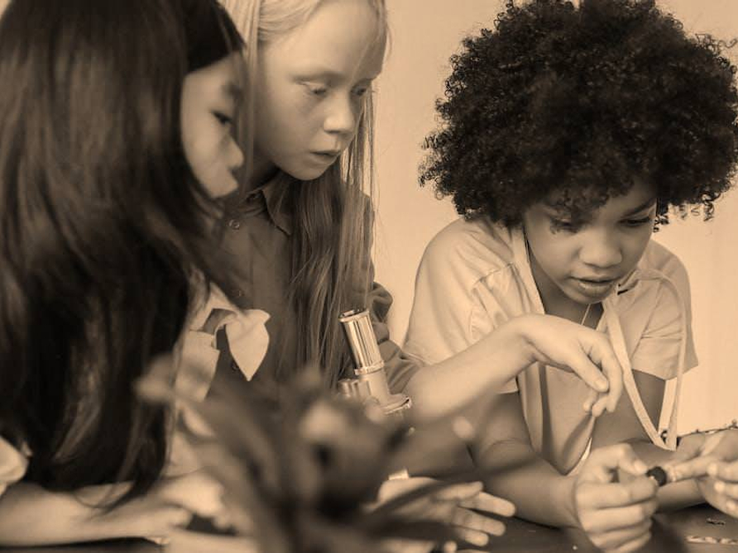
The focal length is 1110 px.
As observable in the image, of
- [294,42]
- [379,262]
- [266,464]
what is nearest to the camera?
[266,464]

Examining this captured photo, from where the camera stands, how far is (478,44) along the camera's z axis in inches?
54.8

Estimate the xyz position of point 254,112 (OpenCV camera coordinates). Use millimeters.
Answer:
(-121, -174, 1178)

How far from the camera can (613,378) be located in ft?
3.31

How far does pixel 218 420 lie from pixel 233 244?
82 cm

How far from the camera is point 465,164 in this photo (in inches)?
53.9

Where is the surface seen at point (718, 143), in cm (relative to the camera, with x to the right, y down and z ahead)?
(41, -16, 128)

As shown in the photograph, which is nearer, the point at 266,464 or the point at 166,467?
the point at 266,464

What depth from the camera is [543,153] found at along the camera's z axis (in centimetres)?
124

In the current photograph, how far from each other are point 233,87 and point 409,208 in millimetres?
2963

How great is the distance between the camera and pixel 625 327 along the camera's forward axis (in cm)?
139

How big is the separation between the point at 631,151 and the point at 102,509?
676 millimetres

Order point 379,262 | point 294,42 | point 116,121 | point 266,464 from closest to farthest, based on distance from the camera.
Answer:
point 266,464 < point 116,121 < point 294,42 < point 379,262

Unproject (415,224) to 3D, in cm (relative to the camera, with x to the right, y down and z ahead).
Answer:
(17, -19, 399)

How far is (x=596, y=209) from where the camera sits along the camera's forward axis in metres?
1.20

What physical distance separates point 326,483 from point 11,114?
580 mm

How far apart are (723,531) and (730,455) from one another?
0.22ft

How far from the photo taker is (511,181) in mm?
1285

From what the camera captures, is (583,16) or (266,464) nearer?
(266,464)

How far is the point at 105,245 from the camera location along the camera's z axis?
0.92 m

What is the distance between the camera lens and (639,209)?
1.22 metres

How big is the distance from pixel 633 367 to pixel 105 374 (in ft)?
2.40

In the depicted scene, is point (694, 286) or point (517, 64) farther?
point (694, 286)
